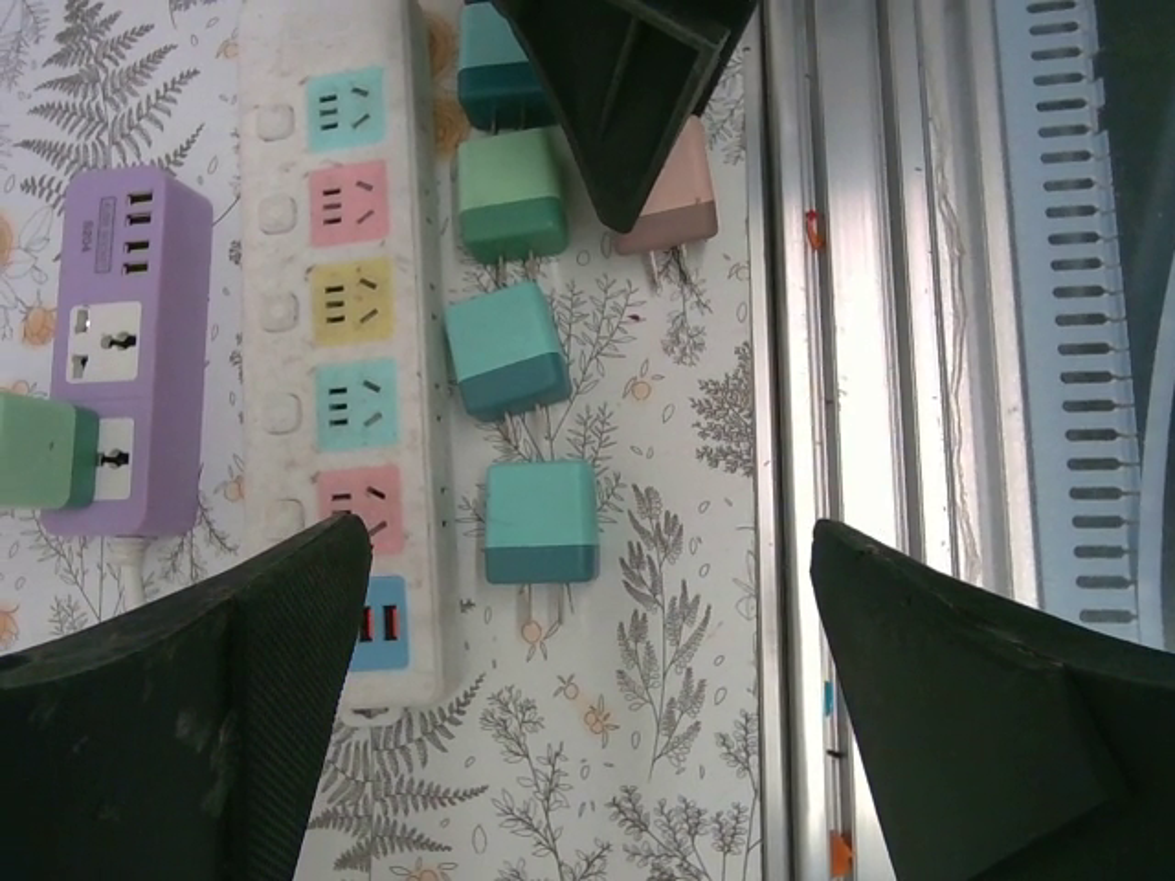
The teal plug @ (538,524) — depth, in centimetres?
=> approximately 26.7 centimetres
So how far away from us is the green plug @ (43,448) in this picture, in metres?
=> approximately 0.266 metres
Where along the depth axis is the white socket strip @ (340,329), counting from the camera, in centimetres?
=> approximately 28.5 centimetres
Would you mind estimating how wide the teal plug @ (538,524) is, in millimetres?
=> approximately 42 millimetres
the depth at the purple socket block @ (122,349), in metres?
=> approximately 0.300 metres
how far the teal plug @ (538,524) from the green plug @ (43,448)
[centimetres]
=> approximately 18.7 centimetres
